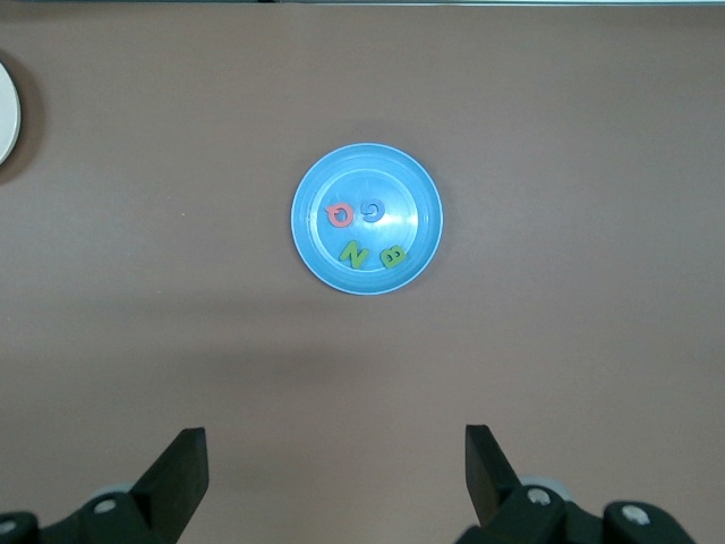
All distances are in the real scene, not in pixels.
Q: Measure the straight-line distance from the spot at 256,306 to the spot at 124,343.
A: 195 mm
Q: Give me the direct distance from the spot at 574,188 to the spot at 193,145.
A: 523 mm
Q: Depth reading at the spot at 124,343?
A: 609 mm
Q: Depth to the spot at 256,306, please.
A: 604 mm
